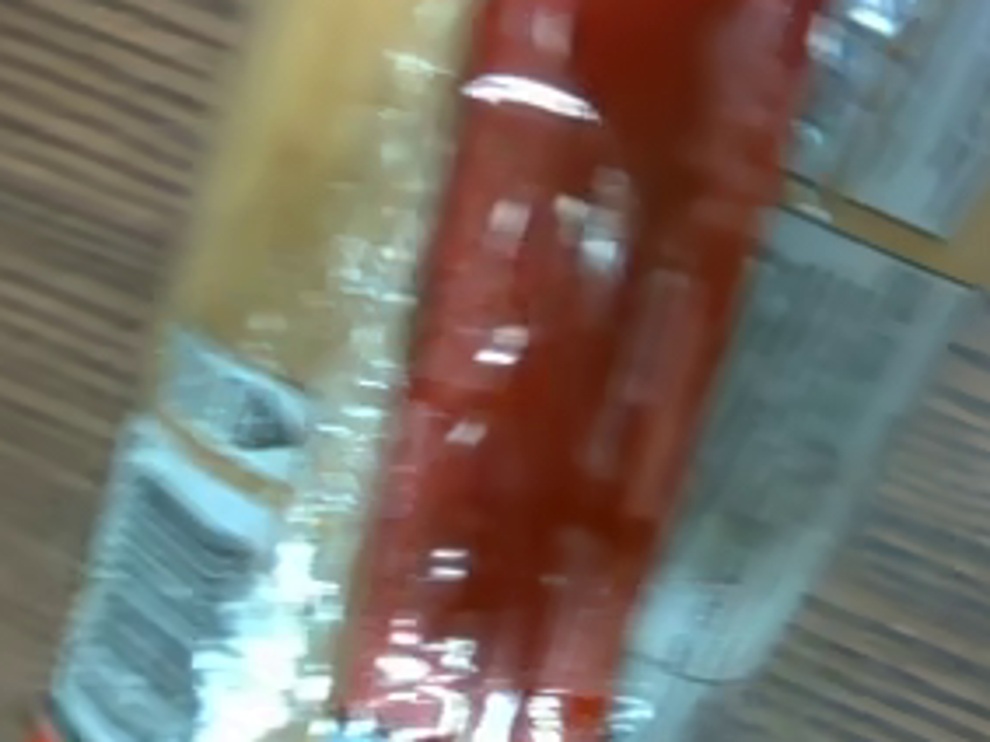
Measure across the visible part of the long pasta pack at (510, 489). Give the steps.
Actual size ~ 7.8 cm
Edge pixels: (154, 364), (798, 591)
Apparent size = sqrt((798 - 154)**2 + (591 - 364)**2) = 683 px
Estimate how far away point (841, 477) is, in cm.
11.7
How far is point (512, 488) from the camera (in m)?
0.111
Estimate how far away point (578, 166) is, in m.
0.099
